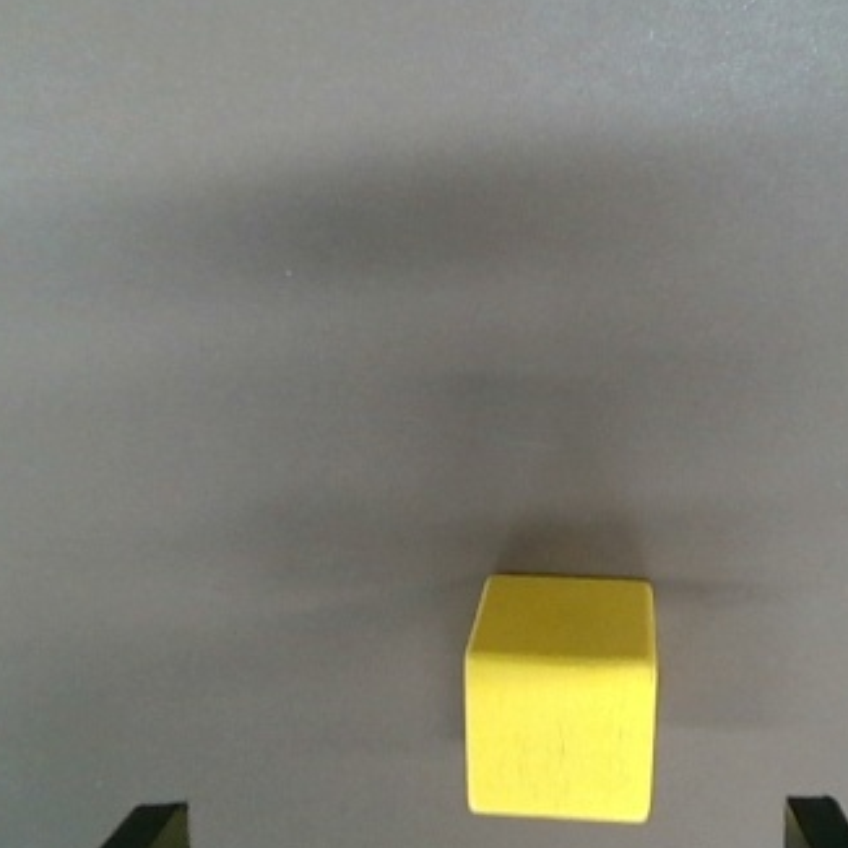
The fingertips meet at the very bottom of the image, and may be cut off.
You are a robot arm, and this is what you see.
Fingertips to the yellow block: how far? 93 millimeters
